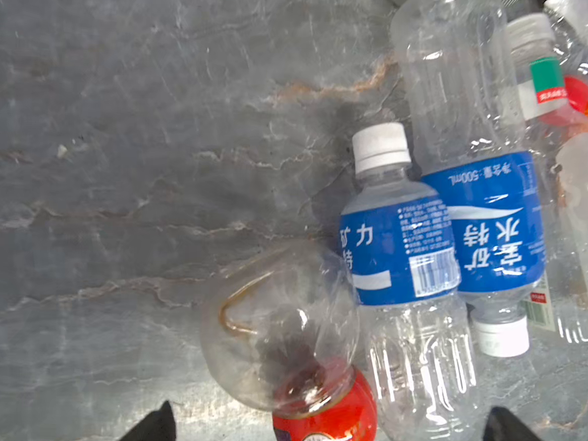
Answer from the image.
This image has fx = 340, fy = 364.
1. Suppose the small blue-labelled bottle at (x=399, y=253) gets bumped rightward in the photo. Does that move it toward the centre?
no
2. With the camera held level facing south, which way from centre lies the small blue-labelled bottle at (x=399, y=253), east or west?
west
